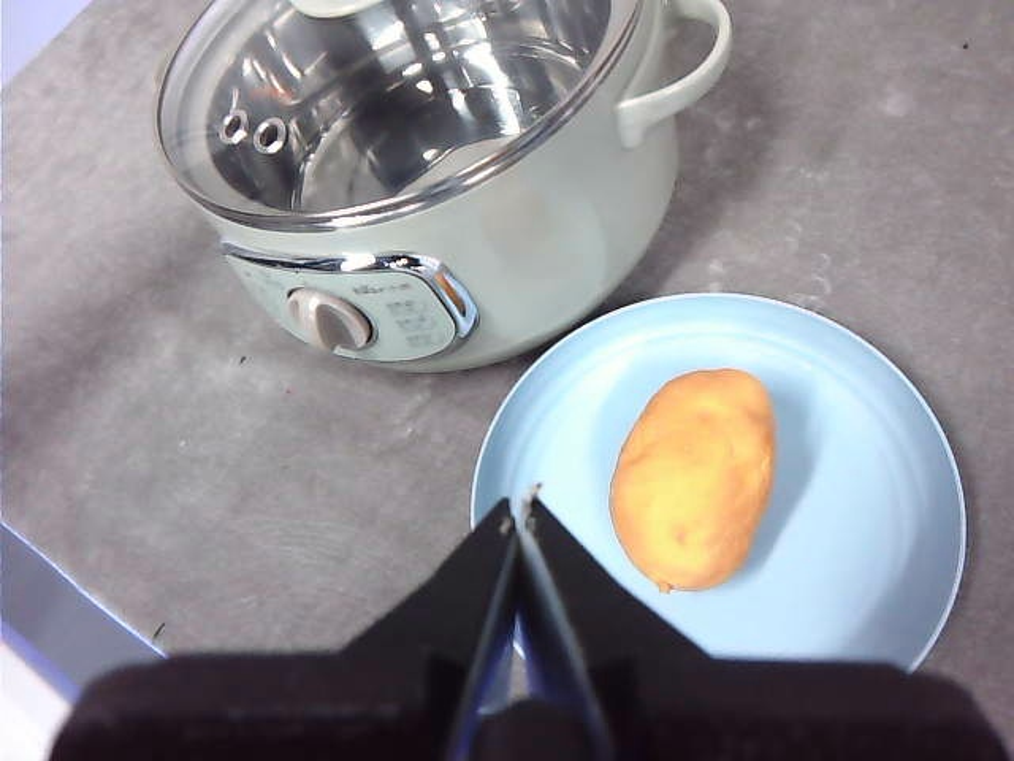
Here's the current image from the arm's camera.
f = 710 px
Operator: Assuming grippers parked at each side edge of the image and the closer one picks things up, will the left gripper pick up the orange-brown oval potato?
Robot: No.
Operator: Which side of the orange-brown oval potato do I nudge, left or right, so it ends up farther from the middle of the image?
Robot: Left.
